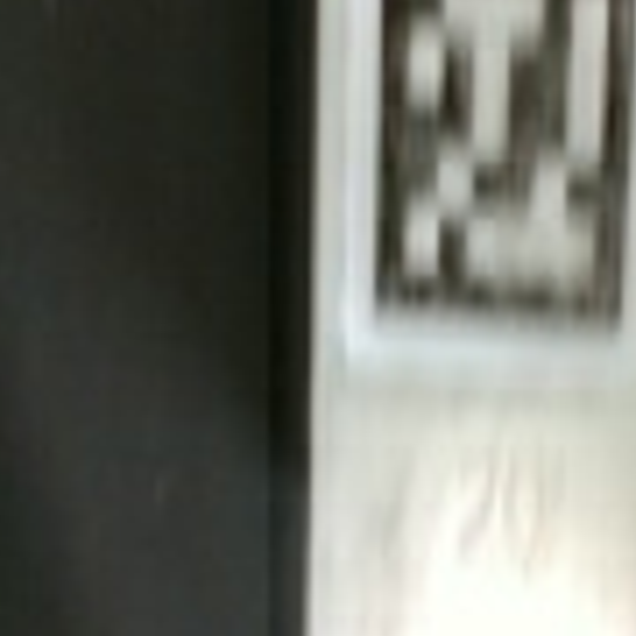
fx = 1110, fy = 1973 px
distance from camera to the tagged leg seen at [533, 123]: 3.3 inches
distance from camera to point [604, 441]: 3.4 inches
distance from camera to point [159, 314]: 4.7 inches
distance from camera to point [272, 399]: 4.7 inches
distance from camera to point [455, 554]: 3.5 inches
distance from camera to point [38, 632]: 5.0 inches
